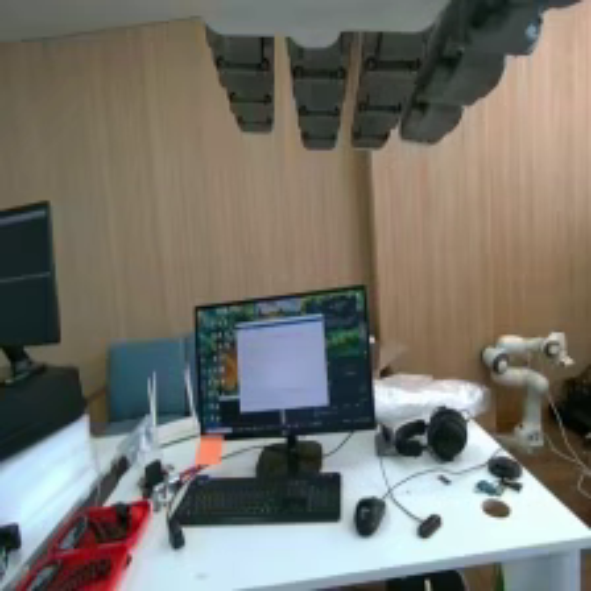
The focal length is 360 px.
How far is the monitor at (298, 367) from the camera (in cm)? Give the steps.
True size ≈ 53.5 cm
Opposite edges: (198, 374), (369, 363)
Size in the image = √((369 - 198)² + (374 - 363)²) = 171 px
Depth = focal length · true size / size in the image = 360 · 53.5 / 171 = 112.6 cm
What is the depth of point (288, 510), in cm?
90.7
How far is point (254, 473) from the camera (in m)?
1.092
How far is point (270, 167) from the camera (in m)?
2.815
